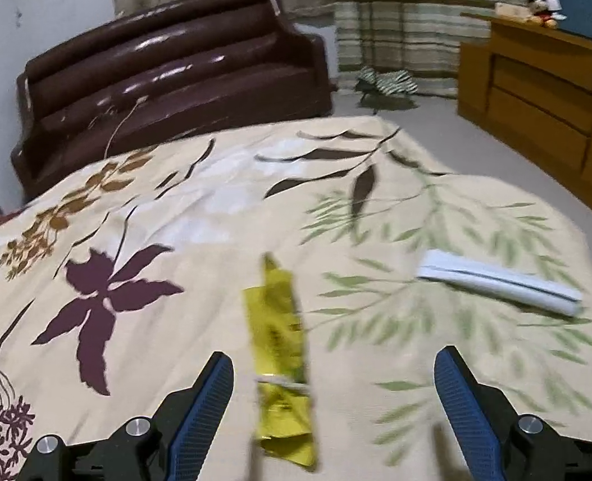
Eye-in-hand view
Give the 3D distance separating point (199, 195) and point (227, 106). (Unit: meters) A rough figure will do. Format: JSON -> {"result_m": 1.6}
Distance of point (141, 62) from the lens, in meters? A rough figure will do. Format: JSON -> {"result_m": 1.9}
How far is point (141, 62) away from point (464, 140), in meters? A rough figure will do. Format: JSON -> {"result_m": 2.0}
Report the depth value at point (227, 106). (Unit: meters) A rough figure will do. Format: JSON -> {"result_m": 1.7}
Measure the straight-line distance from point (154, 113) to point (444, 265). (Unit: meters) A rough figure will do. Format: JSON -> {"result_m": 1.9}
